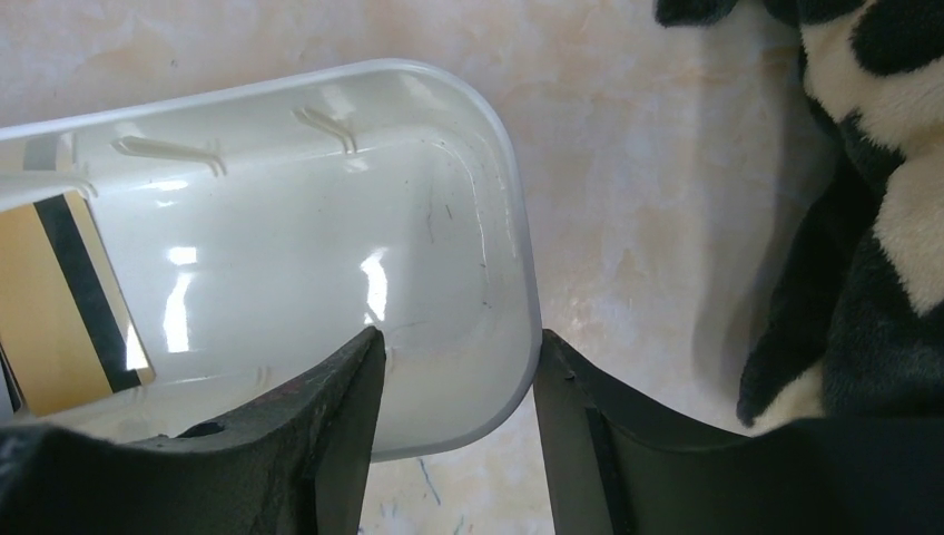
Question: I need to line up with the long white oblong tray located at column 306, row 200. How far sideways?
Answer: It comes to 6.4 centimetres left.

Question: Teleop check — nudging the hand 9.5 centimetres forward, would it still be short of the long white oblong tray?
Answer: Nope

